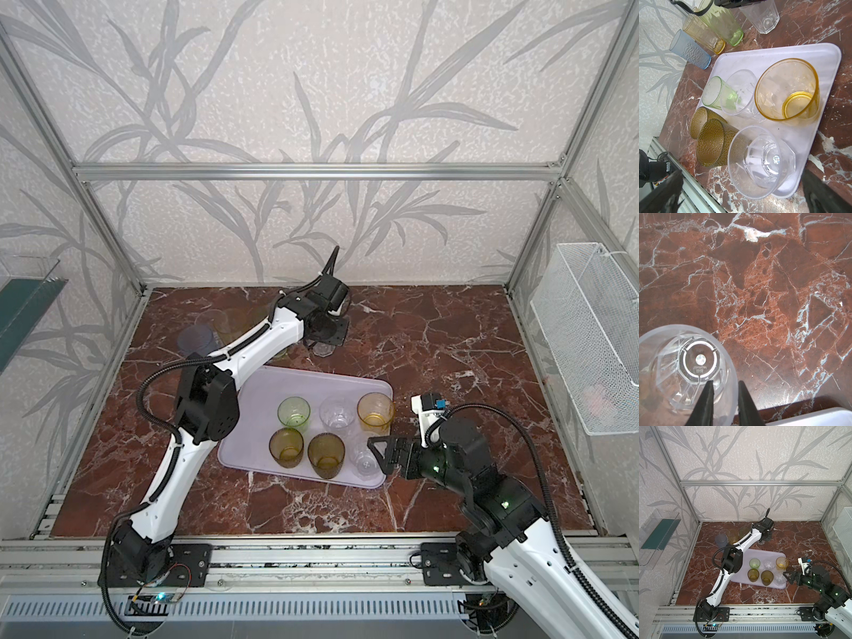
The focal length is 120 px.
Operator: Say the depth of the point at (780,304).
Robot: 18.9 centimeters
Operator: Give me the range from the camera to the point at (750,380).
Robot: 17.4 centimeters
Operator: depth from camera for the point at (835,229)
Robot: 21.4 centimeters
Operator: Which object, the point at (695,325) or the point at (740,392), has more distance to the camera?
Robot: The point at (695,325)
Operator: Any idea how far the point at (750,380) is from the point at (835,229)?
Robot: 25.5 centimeters
